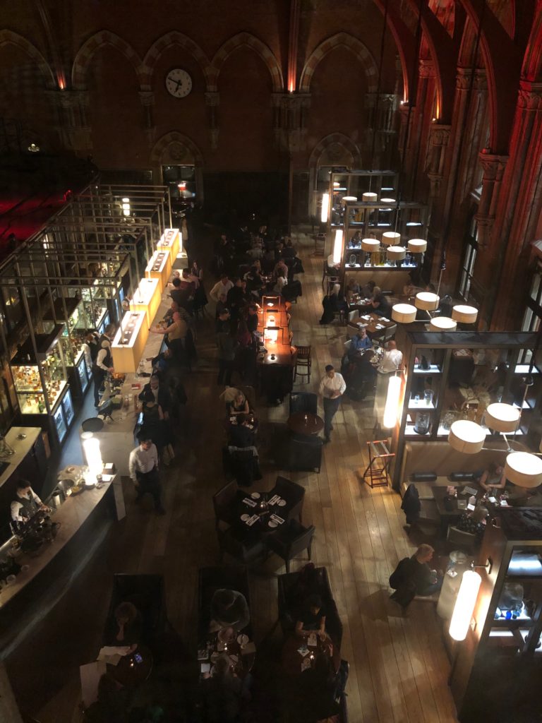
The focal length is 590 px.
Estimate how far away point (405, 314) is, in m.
8.422
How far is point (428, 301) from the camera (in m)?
8.164
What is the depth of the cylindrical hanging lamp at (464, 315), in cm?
795.3
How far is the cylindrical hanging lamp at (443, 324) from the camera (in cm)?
767.2
